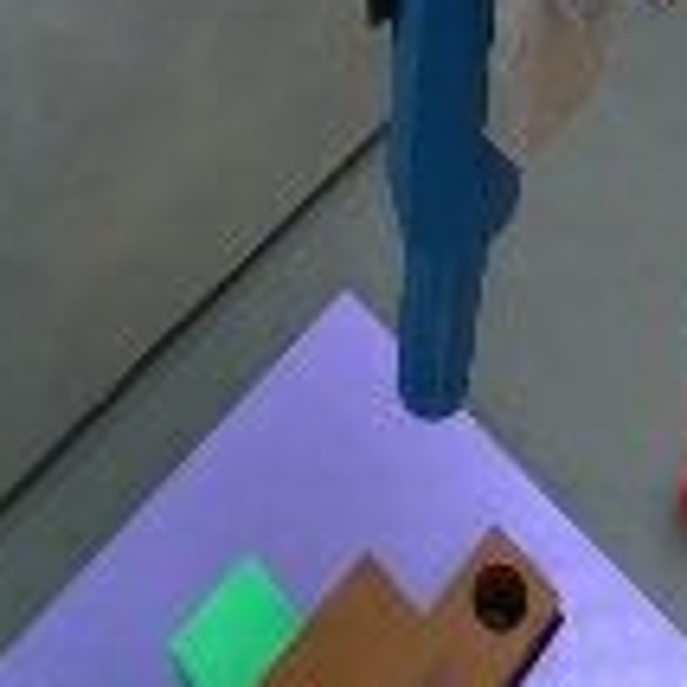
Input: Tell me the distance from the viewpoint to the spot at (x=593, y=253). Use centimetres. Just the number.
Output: 48.6
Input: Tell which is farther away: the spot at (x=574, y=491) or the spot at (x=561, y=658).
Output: spot at (x=574, y=491)
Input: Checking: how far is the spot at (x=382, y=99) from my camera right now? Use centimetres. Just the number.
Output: 52.1
